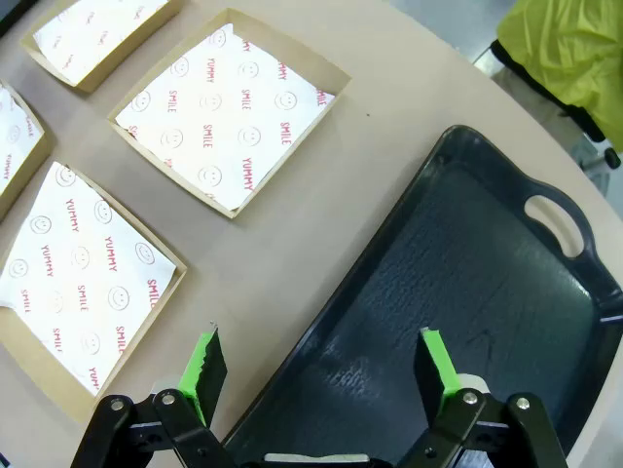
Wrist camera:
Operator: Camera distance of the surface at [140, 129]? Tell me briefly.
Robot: Around 10.1 inches.
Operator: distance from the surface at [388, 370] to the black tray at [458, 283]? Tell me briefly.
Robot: Straight line: 3.5 inches.
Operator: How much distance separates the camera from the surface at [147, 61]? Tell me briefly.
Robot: About 10.6 inches.
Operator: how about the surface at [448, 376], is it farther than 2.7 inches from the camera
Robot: Yes
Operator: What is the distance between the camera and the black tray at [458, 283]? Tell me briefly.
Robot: The black tray at [458, 283] sits about 10.4 inches away.
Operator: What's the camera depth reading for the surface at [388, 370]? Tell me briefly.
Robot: Maybe 9.7 inches.
